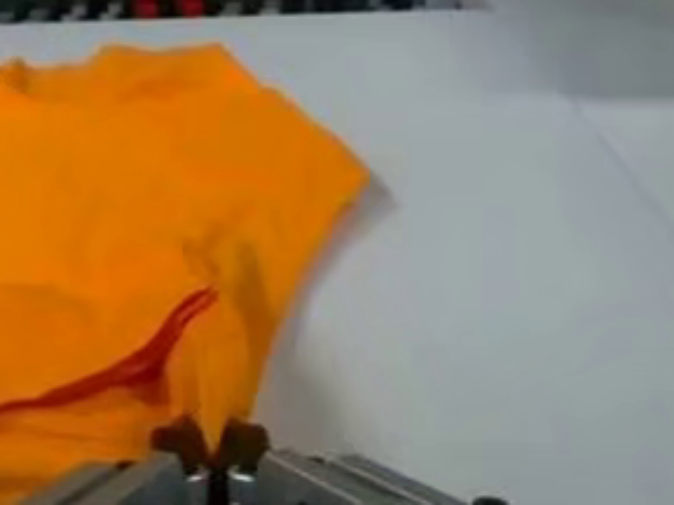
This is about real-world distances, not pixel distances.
[INFO] Distance (the point at <626, 319>, the point at <113, 326>): 18 cm
[INFO] the point at <113, 326> observed depth: 26 cm
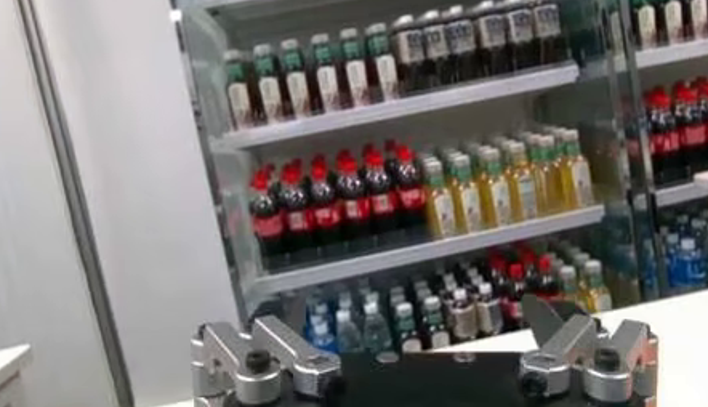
[INFO] Distance (the point at <152, 140>, the point at <122, 278>): 49 cm
[INFO] the point at <686, 151> observed depth: 130 cm
